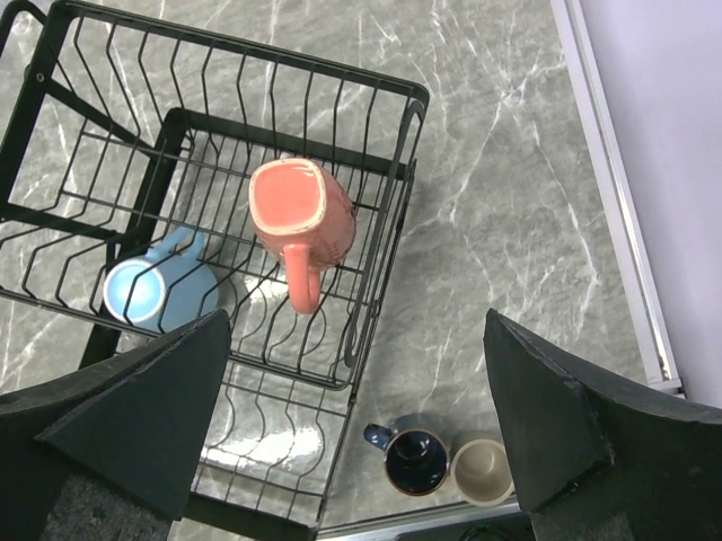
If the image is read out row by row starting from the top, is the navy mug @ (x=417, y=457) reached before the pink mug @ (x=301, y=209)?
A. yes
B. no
B. no
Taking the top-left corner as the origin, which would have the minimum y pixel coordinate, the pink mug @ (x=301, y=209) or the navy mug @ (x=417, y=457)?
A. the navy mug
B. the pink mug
B. the pink mug
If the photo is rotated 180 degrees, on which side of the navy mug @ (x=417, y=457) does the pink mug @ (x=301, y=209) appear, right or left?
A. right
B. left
A. right
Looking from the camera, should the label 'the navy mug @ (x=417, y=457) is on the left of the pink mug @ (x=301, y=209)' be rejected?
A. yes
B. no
A. yes
